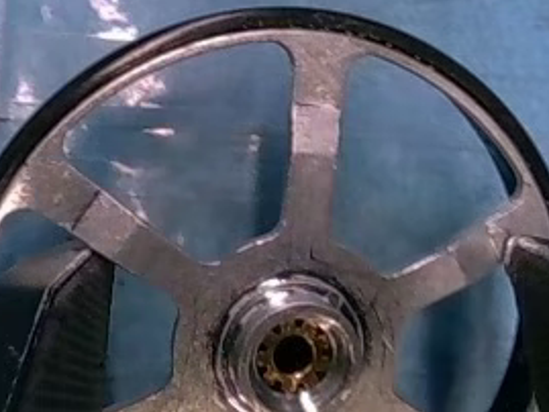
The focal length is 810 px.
Q1. Are the camera and the surface at (541, 105) separated by more than 0.1 meters?
A1. Yes

Q2. Report the depth value at the surface at (445, 184).
A2. 0.135 meters

Q3. Is the surface at (176, 45) in front of the surface at (47, 390), as seen from the camera?
A3. No

Q4. For this image, determine the depth of the surface at (5, 182).
A4. 0.098 meters

Q5. The surface at (382, 304) is how far from the camera?
A5. 0.103 meters

Q6. What distance is there between the surface at (47, 390) and the surface at (382, 304)?
A6. 0.046 meters

